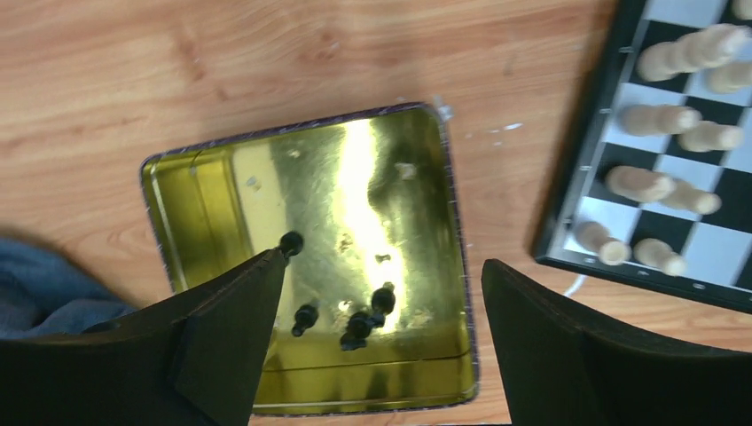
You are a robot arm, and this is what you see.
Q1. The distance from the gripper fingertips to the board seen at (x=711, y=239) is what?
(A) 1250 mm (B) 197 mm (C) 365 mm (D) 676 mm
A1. (B) 197 mm

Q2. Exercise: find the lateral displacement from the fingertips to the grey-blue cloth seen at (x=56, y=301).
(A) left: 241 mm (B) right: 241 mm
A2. (A) left: 241 mm

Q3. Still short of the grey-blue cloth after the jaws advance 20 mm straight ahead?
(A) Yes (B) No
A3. (A) Yes

